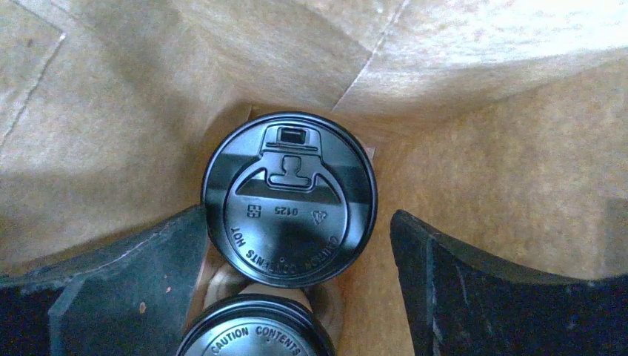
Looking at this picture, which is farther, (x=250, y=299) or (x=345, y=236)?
(x=250, y=299)

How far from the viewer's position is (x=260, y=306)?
0.577ft

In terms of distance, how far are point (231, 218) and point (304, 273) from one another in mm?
40

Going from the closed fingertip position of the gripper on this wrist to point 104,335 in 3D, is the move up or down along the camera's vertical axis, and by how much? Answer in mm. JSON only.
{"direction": "down", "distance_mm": 20}

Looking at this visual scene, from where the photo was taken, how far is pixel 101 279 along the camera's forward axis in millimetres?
74

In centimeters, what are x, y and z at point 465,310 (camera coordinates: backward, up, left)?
(-7.6, -3.2, -3.7)

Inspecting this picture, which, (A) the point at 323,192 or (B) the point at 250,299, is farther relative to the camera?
(B) the point at 250,299

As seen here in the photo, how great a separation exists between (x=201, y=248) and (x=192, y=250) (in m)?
0.011

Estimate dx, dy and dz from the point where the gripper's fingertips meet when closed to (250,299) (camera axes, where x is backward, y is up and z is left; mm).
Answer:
(-27, -51, 28)

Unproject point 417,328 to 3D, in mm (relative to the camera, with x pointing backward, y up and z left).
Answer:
(-111, -53, -37)

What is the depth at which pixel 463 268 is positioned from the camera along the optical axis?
79 mm

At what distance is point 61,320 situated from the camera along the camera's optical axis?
2.47 inches

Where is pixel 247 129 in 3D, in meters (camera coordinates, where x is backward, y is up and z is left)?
(-0.139, 0.020, 0.028)

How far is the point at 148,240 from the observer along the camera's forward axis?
0.100 metres

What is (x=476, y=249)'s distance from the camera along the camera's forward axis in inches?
3.73

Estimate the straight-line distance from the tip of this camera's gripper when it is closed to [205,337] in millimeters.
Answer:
87

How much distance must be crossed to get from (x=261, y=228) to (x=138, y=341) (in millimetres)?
62

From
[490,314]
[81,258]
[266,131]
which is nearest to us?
[490,314]

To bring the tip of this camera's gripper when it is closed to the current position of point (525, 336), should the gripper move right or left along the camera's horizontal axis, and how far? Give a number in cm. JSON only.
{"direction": "right", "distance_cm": 4.5}

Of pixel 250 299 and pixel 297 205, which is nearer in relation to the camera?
pixel 297 205

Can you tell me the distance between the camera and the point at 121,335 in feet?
0.271

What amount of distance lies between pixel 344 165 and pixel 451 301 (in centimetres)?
7.2

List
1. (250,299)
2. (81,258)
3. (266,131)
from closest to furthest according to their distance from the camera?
(81,258)
(266,131)
(250,299)

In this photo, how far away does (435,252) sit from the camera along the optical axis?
0.095 m

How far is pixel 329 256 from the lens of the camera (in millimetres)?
142

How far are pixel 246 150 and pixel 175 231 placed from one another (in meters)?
0.044

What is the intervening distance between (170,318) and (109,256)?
37 millimetres
